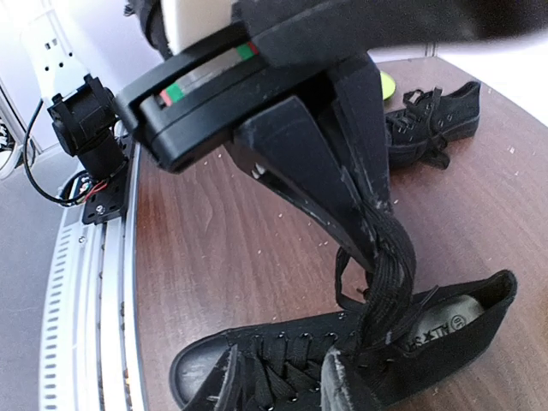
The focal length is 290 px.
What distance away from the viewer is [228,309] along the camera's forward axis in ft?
0.79

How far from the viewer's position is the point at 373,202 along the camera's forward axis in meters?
0.09

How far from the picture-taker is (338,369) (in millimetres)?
74

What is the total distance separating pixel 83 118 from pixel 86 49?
0.897 ft

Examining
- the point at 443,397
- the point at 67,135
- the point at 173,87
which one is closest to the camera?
the point at 173,87

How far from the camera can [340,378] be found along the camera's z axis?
2.74 inches

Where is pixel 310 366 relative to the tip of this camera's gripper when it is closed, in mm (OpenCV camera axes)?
(18, 45, 65)

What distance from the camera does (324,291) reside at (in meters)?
0.24

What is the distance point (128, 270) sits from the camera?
0.910 ft

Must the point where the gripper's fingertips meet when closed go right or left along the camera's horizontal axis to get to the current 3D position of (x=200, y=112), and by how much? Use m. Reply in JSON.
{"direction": "left", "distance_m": 0.022}

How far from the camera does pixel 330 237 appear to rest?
0.914ft

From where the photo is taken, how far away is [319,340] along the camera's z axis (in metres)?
0.17

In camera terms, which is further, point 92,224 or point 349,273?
point 92,224

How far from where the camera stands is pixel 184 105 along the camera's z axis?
72 mm

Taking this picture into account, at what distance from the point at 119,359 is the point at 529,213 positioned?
466mm

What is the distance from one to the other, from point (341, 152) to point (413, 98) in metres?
0.33

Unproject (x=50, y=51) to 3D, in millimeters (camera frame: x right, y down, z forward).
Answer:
(-261, -174, 231)

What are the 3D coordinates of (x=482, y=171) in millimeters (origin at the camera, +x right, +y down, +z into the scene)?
(266, -41, 312)

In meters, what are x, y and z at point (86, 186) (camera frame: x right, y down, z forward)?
(-0.290, -0.026, 0.376)

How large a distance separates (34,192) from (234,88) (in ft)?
1.78

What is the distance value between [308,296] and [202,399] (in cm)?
18.8

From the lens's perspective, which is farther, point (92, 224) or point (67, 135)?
point (92, 224)

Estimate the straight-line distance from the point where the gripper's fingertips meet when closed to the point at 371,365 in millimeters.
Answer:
86

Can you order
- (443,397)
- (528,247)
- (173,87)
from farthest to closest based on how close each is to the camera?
(528,247) → (443,397) → (173,87)

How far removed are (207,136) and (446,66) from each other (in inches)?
27.48

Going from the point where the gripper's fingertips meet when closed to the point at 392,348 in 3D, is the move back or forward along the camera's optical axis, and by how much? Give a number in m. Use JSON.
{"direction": "forward", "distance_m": 0.054}
